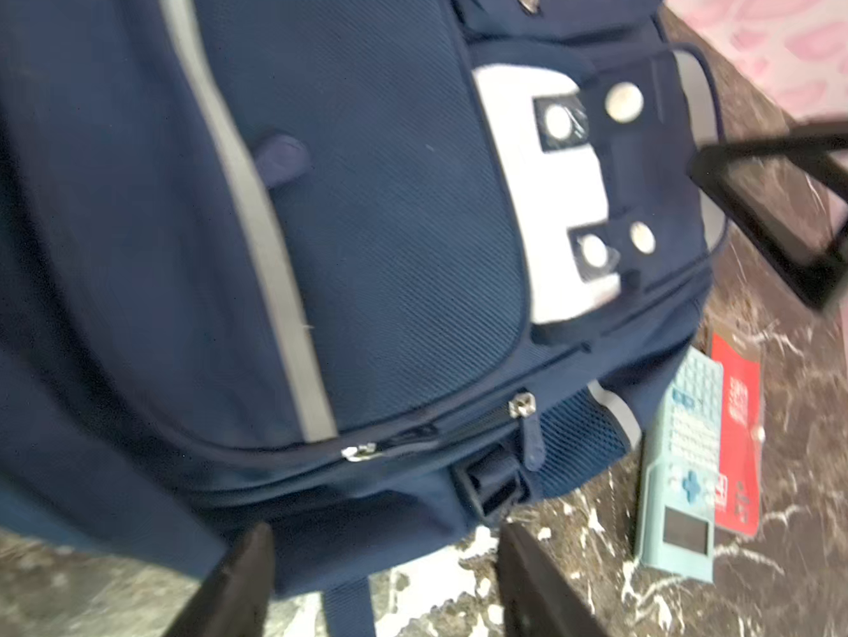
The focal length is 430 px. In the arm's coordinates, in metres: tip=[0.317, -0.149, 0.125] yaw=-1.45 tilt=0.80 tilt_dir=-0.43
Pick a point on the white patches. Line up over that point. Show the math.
White patches: at (548, 204)
Going straight down, the gripper lands at: (291, 492)
Gap right in the picture ≈ 0.107 m
Gap up in the picture ≈ 0.110 m
Picture right, in the arm's axes = (cos(yaw), sin(yaw)) = (cos(-1.45), sin(-1.45)) = (0.121, -0.993)
Picture up, in the arm's axes = (-sin(yaw), cos(yaw)) = (0.993, 0.121)
Move = gap right * picture right + gap up * picture up = 0.107 * (0.121, -0.993) + 0.110 * (0.993, 0.121) = (0.122, -0.093) m
New position = tip + move = (0.317, -0.149) + (0.122, -0.093) = (0.439, -0.242) m
Length of the move = sqrt(0.122^2 + (-0.093)^2) = 0.153 m
Lined up before moving (within 0.02 m)? 0.153 >= 0.02, so no
